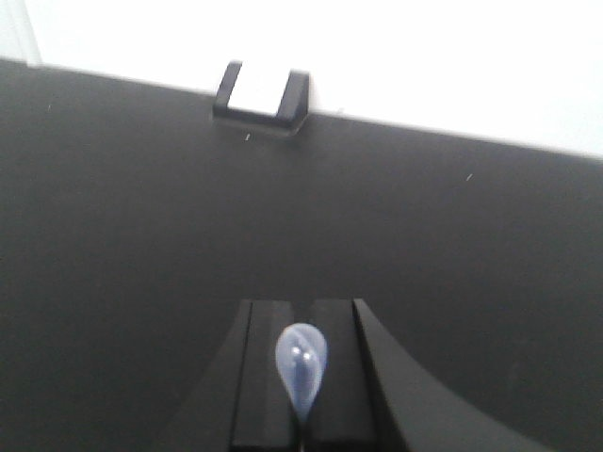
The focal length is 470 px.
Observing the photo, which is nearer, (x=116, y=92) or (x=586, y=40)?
(x=586, y=40)

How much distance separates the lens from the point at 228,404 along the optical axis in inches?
3.20

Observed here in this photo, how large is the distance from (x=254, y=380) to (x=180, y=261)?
1.467 feet

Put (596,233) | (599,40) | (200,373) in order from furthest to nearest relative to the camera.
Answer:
(599,40) → (596,233) → (200,373)

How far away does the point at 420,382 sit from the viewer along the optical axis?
83 millimetres

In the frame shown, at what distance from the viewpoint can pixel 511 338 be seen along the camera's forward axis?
449 mm

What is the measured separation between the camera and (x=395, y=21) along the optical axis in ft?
2.254

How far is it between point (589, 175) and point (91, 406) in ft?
2.247

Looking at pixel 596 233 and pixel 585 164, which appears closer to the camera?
pixel 596 233

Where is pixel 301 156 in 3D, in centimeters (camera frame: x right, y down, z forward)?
(0.0, -8.1, 69.6)

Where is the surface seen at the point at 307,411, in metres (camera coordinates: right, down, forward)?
(0.001, 0.037, 0.086)

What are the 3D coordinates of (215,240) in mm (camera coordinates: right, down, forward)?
(-100, 35, 545)

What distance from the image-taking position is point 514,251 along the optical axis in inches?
21.45

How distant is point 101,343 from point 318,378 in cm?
39.7

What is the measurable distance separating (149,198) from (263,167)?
16.4 cm

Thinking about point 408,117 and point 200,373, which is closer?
point 200,373

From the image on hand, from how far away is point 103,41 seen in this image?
0.852 meters

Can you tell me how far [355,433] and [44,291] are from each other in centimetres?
48.2

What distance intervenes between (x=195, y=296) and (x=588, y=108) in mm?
606

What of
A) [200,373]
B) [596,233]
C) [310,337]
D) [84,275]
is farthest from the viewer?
[596,233]

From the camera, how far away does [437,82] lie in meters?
0.720

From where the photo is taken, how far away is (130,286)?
0.487 meters

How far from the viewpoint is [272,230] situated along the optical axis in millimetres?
563
